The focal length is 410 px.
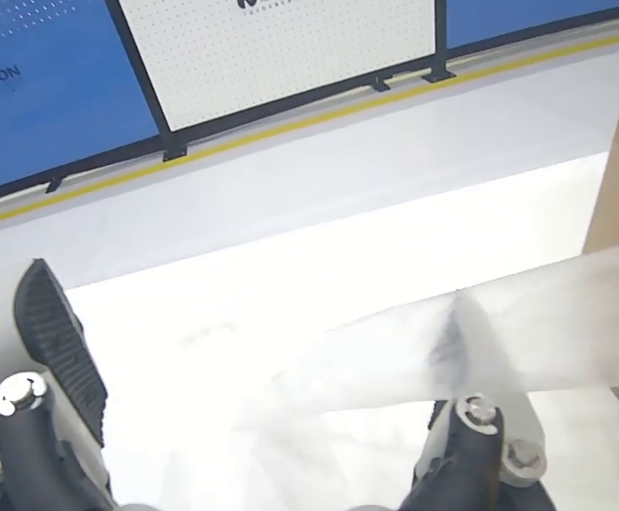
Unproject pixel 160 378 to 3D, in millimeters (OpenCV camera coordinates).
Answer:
(-95, 80, 249)

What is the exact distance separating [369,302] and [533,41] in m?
2.784

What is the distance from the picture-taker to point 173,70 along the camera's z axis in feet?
6.500

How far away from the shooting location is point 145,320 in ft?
0.965

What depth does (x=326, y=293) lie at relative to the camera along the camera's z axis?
11.07 inches

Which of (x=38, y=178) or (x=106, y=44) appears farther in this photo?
(x=38, y=178)

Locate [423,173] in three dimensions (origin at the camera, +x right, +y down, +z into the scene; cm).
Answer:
(42.5, -31.0, 161.8)

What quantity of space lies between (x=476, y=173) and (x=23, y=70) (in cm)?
206.8

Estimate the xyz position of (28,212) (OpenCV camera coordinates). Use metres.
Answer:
(-1.503, -0.237, 1.992)

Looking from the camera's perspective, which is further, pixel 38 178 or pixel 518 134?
pixel 38 178

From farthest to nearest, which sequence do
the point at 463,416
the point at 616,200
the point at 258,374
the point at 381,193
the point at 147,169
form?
the point at 147,169 > the point at 381,193 > the point at 258,374 > the point at 616,200 > the point at 463,416

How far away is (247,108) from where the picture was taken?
219.1 centimetres

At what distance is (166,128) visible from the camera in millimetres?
2131

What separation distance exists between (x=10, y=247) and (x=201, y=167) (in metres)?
0.998

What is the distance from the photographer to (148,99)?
6.649ft

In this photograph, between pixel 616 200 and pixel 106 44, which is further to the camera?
pixel 106 44

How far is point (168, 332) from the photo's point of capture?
0.916ft

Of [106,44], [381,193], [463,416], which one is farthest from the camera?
[106,44]

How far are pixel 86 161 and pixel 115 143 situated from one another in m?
0.197

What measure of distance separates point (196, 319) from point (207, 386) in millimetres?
61

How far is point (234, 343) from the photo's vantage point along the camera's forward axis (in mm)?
261

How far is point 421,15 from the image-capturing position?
213.1 cm

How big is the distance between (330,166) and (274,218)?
15.17 inches
